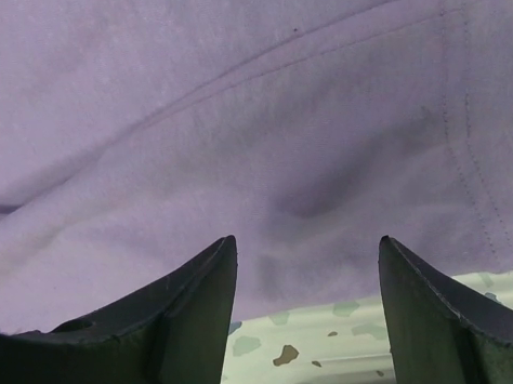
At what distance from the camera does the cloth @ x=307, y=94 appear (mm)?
Looks like 150 millimetres.
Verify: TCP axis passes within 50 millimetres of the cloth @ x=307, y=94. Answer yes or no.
Yes.
